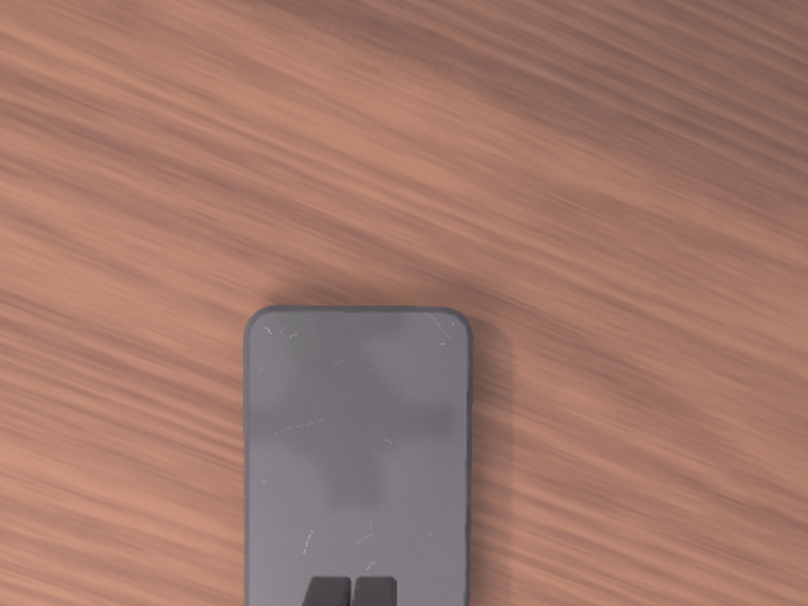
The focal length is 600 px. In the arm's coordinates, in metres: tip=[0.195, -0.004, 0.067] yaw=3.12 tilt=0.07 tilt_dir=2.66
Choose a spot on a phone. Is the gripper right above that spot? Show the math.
Phone: at (360, 469)
Spot straight below the gripper: (354, 534)
Gap right in the image ~ 0.002 m
Gap up in the image ~ 0.020 m
Image right, in the arm's axes = (cos(yaw), sin(yaw)) = (cos(3.12), sin(3.12)) = (-1.000, 0.022)
Image up, in the arm's axes = (-sin(yaw), cos(yaw)) = (-0.022, -1.000)
Move = gap right * image right + gap up * image up = 0.002 * (-1.000, 0.022) + 0.020 * (-0.022, -1.000) = (-0.002, -0.020) m
Goal = tip + move = (0.195, -0.004) + (-0.002, -0.020) = (0.193, -0.024) m
Distance to move = sqrt((-0.002)**2 + (-0.020)**2) = 0.02010 m
Lined up (within 0.02 m)? 0.02010 >= 0.02, so no
